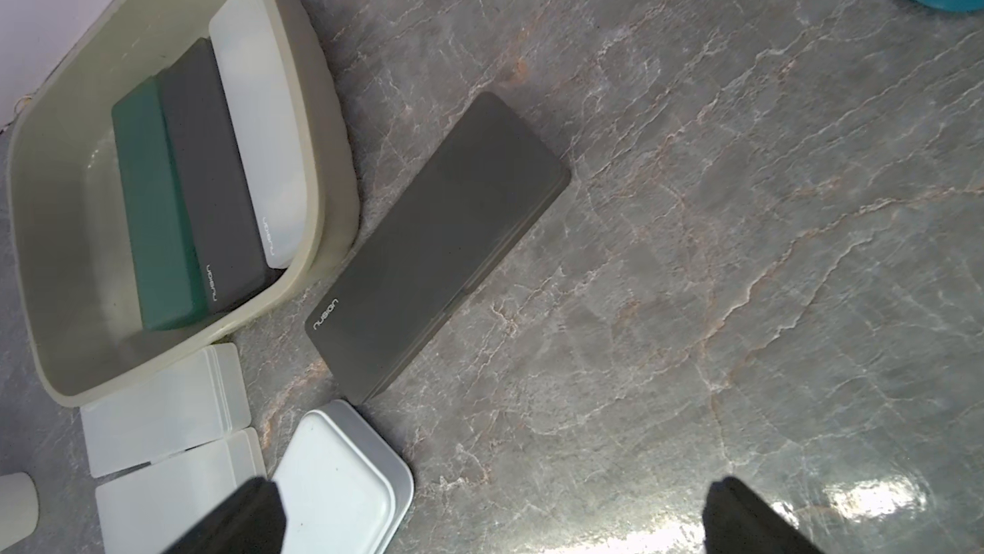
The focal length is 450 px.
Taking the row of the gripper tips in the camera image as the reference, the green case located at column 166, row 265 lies above it.
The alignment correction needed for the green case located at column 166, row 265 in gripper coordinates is 25.8 cm left and 8.1 cm down.
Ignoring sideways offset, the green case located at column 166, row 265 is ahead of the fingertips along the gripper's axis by 25.0 cm.
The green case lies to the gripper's left.
